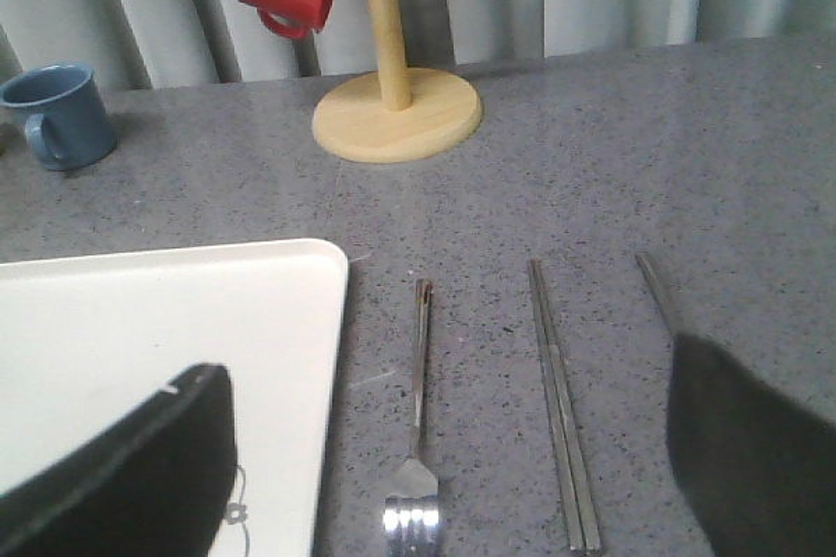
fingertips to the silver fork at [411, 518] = 22.3 cm
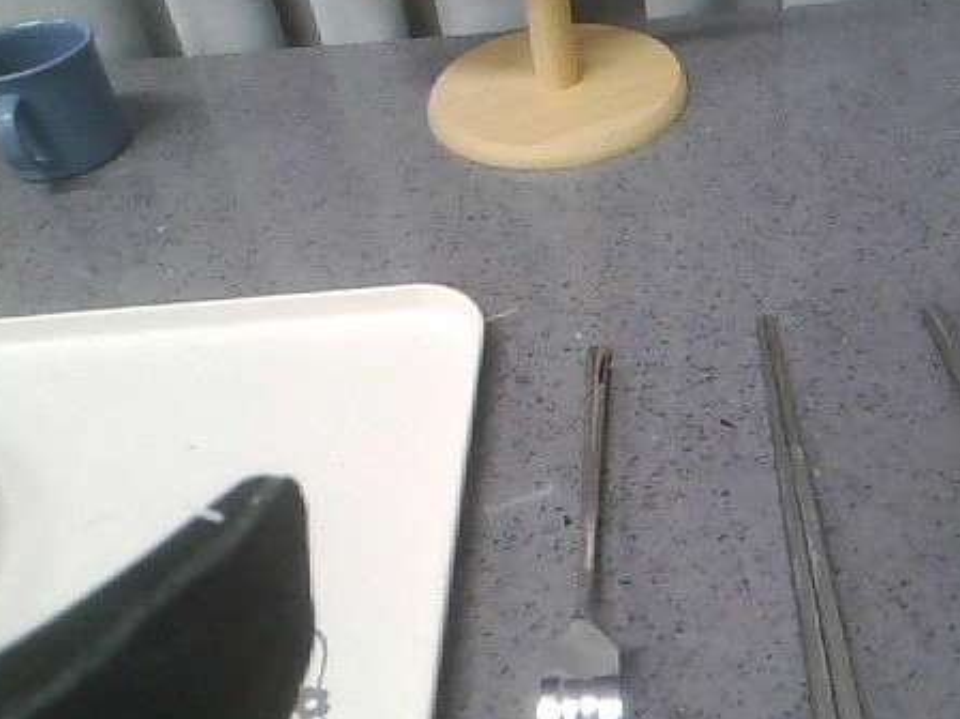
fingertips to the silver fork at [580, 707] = 22.7 cm
